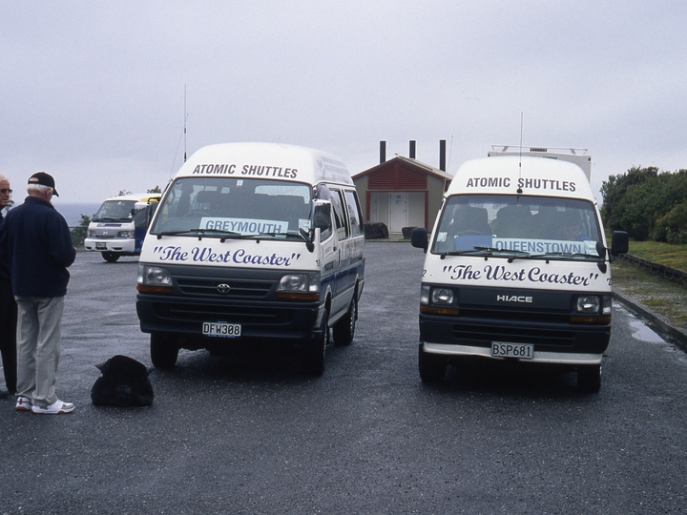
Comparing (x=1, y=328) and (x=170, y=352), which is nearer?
(x=1, y=328)

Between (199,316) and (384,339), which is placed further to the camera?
(384,339)

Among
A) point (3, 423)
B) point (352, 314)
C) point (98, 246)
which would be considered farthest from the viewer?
point (98, 246)

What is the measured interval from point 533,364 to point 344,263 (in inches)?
124

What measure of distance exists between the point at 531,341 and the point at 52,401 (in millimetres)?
4337

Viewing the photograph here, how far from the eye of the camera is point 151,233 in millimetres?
8813

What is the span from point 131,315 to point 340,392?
657 cm

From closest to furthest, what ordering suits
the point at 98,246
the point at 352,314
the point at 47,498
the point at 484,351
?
1. the point at 47,498
2. the point at 484,351
3. the point at 352,314
4. the point at 98,246

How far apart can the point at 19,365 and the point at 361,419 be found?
2900 millimetres

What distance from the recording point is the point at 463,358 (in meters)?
8.22

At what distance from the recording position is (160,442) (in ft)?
20.3

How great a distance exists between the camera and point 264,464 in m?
5.69

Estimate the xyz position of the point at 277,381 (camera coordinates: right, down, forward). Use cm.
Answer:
(-68, 127, 867)

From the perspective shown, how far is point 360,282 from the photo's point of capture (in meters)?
12.3

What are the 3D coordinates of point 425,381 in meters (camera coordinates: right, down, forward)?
(0.83, 1.27, 8.65)

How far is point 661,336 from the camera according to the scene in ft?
42.3

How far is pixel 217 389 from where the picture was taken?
8.15 m

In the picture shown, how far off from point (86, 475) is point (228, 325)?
10.3ft

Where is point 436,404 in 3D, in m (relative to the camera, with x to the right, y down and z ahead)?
(0.85, 1.34, 7.73)

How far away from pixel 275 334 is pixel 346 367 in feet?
4.83

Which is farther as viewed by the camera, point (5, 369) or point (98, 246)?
point (98, 246)

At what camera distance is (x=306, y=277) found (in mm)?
8432

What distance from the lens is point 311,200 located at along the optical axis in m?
9.22
